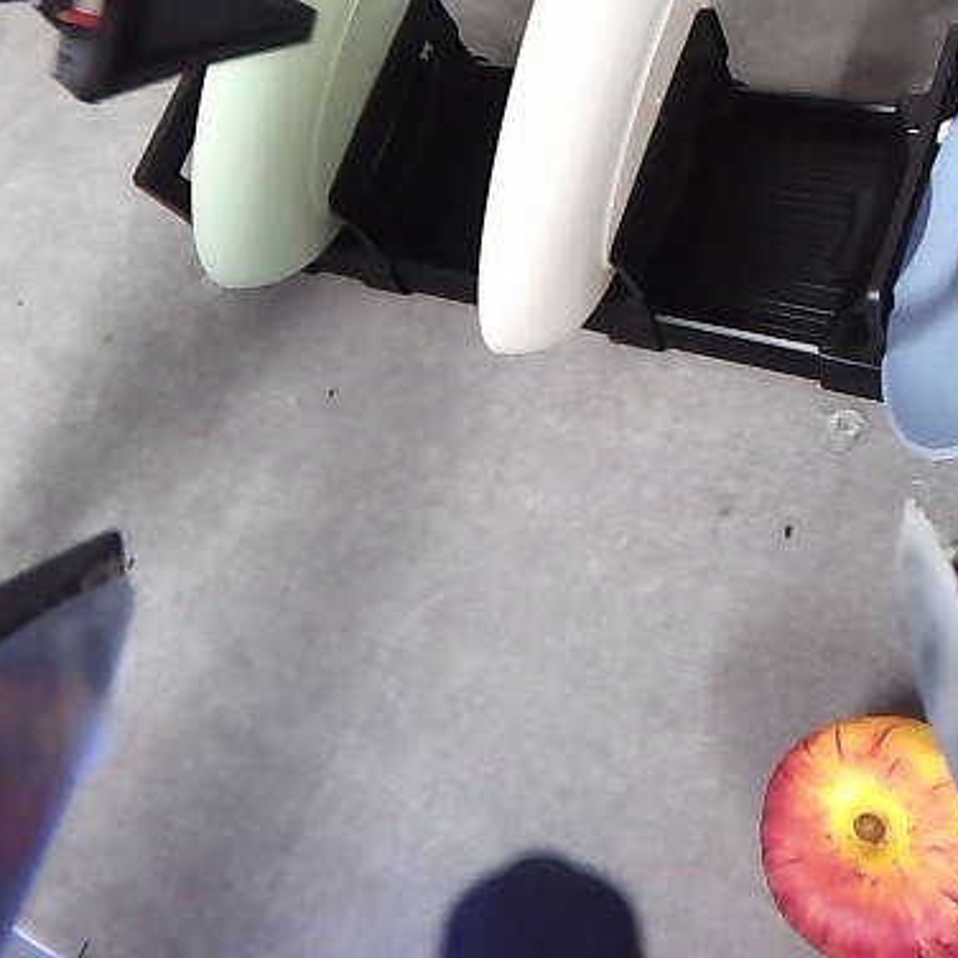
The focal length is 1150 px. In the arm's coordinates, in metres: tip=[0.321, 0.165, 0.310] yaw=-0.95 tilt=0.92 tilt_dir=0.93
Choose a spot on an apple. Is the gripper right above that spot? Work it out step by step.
Apple: pixel (875, 839)
Where the gripper would land: (821, 796)
Gap right in the image ~ 0.013 m
Gap up in the image ~ -0.011 m
Image right, in the arm's axes = (cos(yaw), sin(yaw)) = (cos(-0.95), sin(-0.95)) = (0.582, -0.813)
Image up, in the arm's axes = (-sin(yaw), cos(yaw)) = (0.813, 0.582)
Move = gap right * image right + gap up * image up = 0.013 * (0.582, -0.813) + (-0.011) * (0.813, 0.582) = (-0.001, -0.017) m
Goal = tip + move = (0.321, 0.165) + (-0.001, -0.017) = (0.320, 0.148) m
Distance to move = sqrt((-0.001)**2 + (-0.017)**2) = 0.017 m
Lined up (within 0.02 m)? 0.017 < 0.02, so yes
